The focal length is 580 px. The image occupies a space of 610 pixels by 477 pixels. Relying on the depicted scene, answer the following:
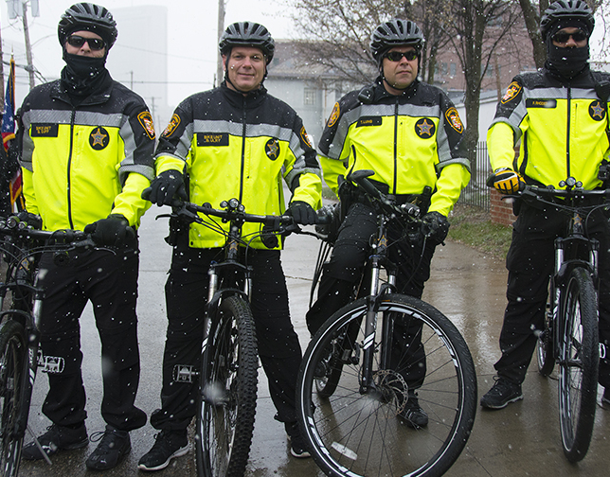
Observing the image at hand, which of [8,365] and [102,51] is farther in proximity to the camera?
[102,51]

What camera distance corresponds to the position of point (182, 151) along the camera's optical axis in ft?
9.59

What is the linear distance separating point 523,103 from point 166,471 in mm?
2857

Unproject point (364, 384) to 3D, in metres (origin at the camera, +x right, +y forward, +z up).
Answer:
(0.28, 2.68, -0.68)

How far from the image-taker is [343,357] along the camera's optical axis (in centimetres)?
290

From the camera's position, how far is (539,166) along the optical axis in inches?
136

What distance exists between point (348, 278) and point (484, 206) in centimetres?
927

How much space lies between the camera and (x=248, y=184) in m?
2.95

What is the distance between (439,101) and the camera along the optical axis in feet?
11.0

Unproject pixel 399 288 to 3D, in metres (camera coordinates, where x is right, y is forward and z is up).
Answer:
(0.55, 3.36, -0.29)

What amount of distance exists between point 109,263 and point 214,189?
2.16 feet

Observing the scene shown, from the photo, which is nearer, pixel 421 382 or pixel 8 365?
pixel 8 365

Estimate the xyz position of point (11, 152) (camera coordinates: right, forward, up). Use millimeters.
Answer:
(-4144, 8206, 1212)

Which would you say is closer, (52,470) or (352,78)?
(52,470)

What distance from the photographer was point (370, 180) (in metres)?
3.33

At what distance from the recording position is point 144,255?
29.3 feet

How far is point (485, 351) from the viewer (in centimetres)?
446

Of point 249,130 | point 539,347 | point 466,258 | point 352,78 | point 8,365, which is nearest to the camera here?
point 8,365

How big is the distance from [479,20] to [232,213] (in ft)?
43.5

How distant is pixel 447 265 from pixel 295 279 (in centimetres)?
216

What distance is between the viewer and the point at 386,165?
3.29 metres

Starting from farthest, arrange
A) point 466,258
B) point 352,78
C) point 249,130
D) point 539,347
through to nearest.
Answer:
point 352,78
point 466,258
point 539,347
point 249,130

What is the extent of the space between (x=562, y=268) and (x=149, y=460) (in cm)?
242
